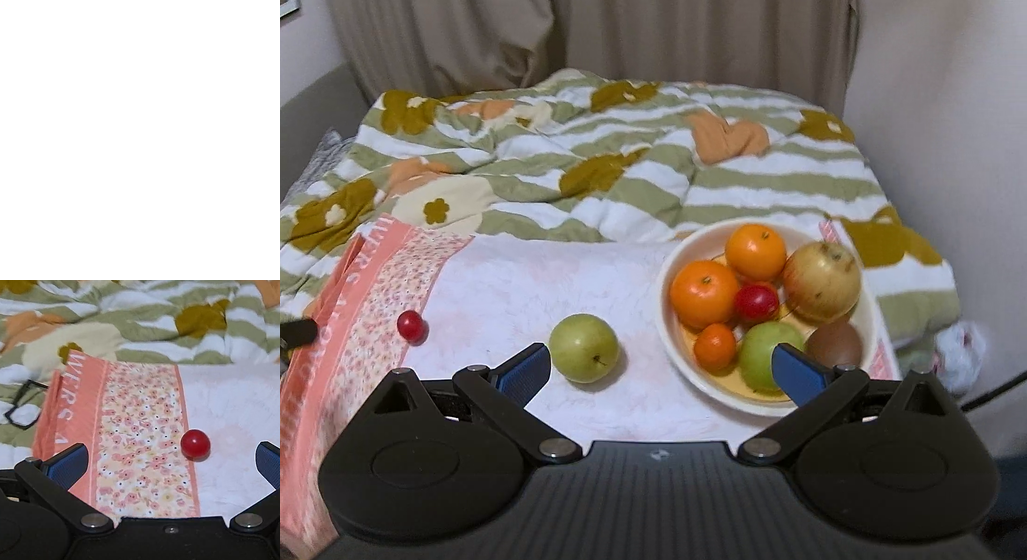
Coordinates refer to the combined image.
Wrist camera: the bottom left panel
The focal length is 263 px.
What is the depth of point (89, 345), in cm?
67.6
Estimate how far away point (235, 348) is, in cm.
62.5
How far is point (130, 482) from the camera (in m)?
0.269
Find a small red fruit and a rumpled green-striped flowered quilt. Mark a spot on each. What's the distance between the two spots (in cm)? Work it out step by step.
Small red fruit: at (195, 444), depth ≈ 27.7 cm
Rumpled green-striped flowered quilt: at (136, 310), depth ≈ 79.0 cm
Offset in the image plane ≈ 33.0 cm
Depth offset = 79.0 - 27.7 = 51.3 cm
Straight-line distance = √(offset in the image plane² + depth offset²) = √(33.0² + 51.3²) = 61.0 cm
